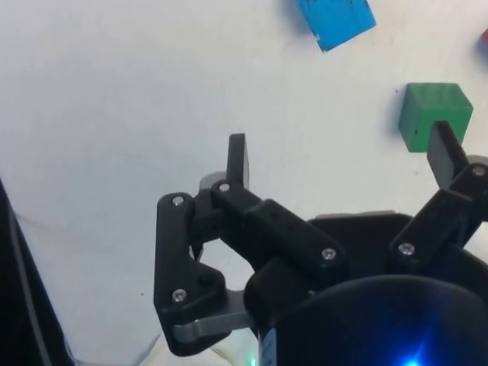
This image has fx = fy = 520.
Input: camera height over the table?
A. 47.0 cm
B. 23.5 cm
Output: A
